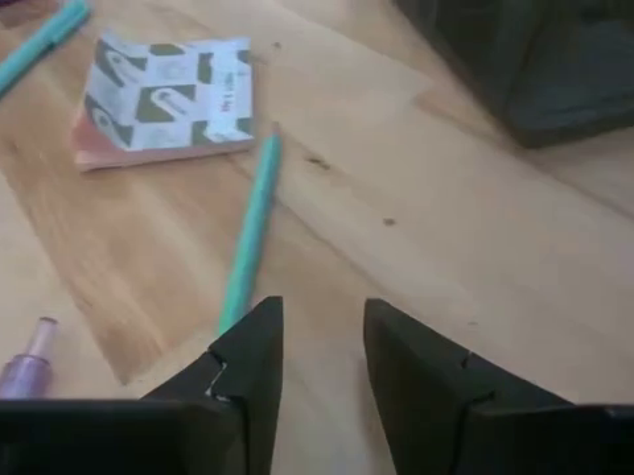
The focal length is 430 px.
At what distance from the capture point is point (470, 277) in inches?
5.46

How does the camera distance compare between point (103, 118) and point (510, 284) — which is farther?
point (103, 118)

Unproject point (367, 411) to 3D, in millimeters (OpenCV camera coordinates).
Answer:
(13, 47, 116)

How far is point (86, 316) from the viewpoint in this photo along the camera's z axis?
0.14 meters

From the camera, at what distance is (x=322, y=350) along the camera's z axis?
127mm

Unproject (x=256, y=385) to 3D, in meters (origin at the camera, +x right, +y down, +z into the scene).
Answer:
(-0.009, 0.022, 0.062)

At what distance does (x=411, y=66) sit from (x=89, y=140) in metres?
0.15

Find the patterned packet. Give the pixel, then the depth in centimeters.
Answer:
(167,98), 19.0 centimeters

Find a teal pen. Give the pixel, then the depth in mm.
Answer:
(248, 243), 147 mm

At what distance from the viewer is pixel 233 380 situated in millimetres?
62

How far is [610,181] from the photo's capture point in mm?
160

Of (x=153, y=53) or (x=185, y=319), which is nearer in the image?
(x=185, y=319)

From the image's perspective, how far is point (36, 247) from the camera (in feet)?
0.51

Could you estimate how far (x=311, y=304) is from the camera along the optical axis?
0.445 feet

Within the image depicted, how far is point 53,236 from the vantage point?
0.514 feet

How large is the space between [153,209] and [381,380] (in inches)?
4.41

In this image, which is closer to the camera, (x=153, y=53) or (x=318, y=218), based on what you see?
(x=318, y=218)

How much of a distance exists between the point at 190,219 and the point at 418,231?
0.08m

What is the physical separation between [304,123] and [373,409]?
121 millimetres
